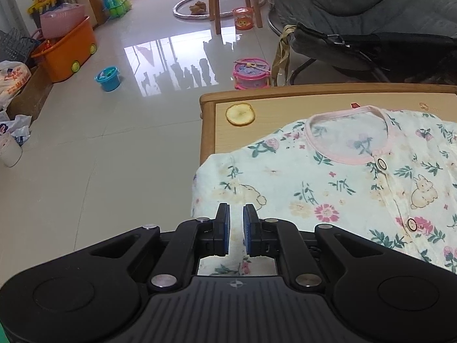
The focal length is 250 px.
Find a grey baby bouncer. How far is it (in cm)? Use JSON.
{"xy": [388, 19], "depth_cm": 72.6}
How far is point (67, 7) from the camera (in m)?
1.229
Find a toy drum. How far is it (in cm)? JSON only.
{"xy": [252, 73], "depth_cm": 102.7}
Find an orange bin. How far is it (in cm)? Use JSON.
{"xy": [68, 55], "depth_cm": 138.2}
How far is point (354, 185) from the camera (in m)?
0.238
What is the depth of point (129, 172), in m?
0.875
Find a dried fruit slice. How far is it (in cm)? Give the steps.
Location: (240, 114)
Edges: (226, 118), (254, 111)
Apparent span = √((254 - 226)² + (118 - 111)²) = 29 px
Real span ≈ 3.9 cm
Depth = focal length · real span / apparent span = 250 · 3.9 / 29 = 33.6 cm
